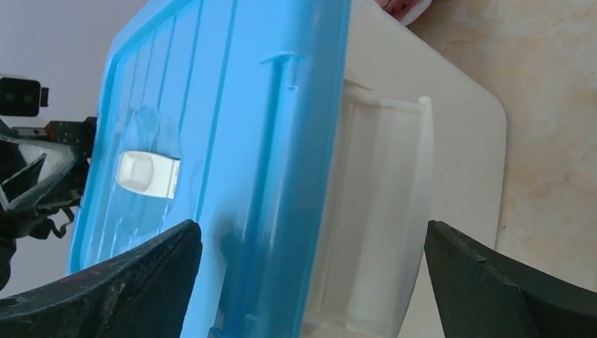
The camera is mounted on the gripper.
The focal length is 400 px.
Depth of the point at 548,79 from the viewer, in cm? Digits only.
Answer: 23.1
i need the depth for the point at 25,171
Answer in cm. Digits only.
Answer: 37.2
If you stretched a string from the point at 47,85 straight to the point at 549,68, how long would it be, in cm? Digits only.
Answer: 72.0
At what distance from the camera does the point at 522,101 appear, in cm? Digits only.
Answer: 24.2
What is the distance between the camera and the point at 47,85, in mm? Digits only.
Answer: 672
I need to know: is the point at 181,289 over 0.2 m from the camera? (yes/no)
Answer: No.
